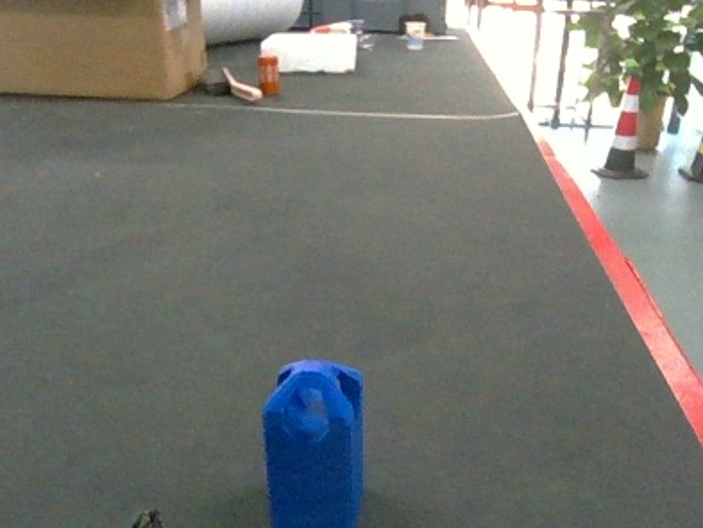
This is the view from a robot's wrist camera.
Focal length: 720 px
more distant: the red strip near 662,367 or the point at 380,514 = The red strip near 662,367
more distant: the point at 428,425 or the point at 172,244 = The point at 172,244
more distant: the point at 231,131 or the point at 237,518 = The point at 231,131
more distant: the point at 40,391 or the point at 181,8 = The point at 181,8
